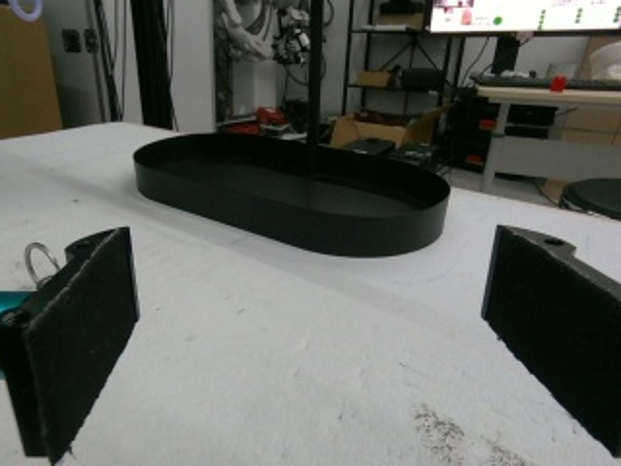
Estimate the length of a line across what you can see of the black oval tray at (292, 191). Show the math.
Real span ≈ 25.5 cm
Opposite edges: (134, 165), (443, 221)
Apparent span = √((443 - 134)² + (221 - 165)²) = 314 px
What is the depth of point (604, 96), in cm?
110.7
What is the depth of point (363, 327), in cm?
21.0
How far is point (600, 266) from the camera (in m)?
0.265
